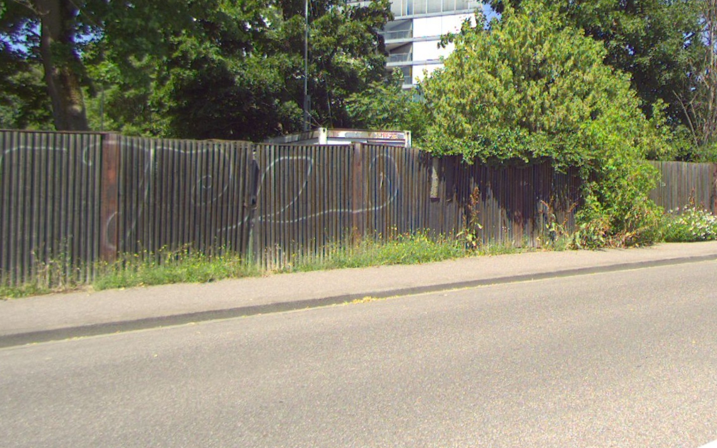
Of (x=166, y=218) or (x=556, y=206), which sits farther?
(x=556, y=206)

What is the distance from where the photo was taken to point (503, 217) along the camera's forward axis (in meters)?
13.1

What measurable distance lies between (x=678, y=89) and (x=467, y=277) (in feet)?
46.4

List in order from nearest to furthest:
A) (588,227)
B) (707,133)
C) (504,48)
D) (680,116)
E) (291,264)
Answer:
(291,264) < (588,227) < (504,48) < (707,133) < (680,116)

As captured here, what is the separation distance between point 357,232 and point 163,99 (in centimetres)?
2600

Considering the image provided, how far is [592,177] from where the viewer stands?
47.2 feet

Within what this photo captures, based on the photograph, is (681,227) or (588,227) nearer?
(588,227)

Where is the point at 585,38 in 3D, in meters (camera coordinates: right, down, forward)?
(6.53, -5.12, 16.88)

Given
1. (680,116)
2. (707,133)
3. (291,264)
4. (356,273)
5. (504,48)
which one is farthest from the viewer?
(680,116)

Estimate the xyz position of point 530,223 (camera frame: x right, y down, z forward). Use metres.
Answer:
(3.80, -0.01, 13.41)

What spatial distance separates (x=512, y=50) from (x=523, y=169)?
417cm

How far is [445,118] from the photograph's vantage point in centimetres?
1717

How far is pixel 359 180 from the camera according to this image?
11.2 meters

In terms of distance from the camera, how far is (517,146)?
12.6 m

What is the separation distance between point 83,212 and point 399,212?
521cm

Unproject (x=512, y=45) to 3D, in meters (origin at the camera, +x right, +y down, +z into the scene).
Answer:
(4.15, -4.63, 16.07)

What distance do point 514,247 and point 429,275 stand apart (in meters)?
3.99

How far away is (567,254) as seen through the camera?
11479mm

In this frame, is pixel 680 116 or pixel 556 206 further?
pixel 680 116

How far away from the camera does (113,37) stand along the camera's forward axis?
14516mm

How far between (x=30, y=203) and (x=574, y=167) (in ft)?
34.5

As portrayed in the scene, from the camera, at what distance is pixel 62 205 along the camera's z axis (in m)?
8.98

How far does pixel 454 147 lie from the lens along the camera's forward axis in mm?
11700
